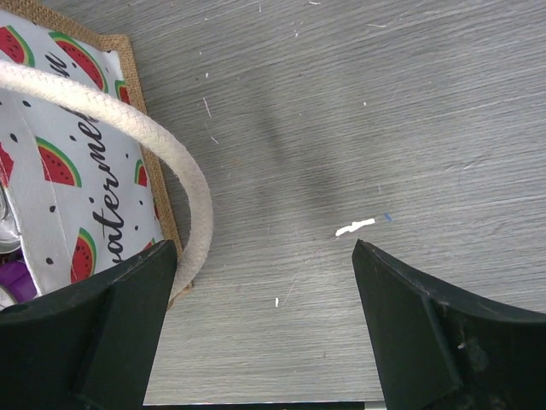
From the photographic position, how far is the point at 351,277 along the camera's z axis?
10.52 inches

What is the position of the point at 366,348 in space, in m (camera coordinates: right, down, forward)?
(0.081, 0.116, 0.275)

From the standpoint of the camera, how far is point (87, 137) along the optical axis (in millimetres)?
208

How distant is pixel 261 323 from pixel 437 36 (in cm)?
25.7

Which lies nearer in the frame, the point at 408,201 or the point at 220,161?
the point at 408,201

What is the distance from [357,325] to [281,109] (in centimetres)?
18.3

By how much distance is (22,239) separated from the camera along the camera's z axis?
0.496 ft

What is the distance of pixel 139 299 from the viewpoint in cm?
10.9

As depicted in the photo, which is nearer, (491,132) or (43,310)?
(43,310)

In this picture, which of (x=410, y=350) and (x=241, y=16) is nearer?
(x=410, y=350)

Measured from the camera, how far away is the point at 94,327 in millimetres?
82

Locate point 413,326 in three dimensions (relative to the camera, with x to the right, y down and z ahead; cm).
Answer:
(3.9, 3.2, 8.9)

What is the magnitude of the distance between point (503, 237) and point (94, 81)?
0.314 meters

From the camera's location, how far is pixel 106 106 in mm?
135

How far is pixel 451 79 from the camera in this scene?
0.749 feet

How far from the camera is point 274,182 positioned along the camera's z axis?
26.8 centimetres

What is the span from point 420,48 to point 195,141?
18.0 cm

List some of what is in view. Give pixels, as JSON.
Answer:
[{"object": "rope handle", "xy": [176, 158]}]
